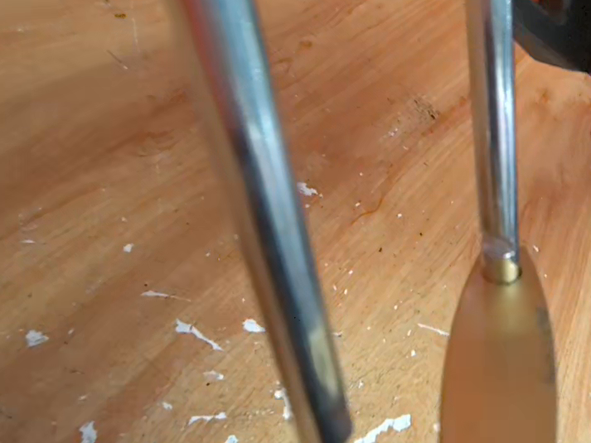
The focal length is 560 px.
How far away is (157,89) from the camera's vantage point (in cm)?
37.1

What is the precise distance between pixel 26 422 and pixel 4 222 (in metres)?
0.087

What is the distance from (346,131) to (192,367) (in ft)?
0.592

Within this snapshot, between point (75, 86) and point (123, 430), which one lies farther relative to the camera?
point (75, 86)

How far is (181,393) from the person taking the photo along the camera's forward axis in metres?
0.269

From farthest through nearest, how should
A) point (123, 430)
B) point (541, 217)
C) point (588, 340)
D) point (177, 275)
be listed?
1. point (541, 217)
2. point (588, 340)
3. point (177, 275)
4. point (123, 430)

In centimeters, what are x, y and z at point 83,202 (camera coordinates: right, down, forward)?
(-9.1, -1.0, 31.4)

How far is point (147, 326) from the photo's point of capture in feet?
0.930

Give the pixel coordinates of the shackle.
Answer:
[220, 49]

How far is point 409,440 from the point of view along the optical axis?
27.1cm

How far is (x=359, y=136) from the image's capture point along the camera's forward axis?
391mm

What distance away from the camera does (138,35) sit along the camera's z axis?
39.4cm

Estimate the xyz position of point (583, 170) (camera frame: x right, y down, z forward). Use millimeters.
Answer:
(244, -40, 435)

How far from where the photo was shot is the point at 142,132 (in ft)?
1.143

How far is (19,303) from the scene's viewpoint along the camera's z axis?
0.281 m

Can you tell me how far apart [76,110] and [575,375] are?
0.310 meters

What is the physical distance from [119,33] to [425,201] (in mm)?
209

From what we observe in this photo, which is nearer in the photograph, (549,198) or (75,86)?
(75,86)
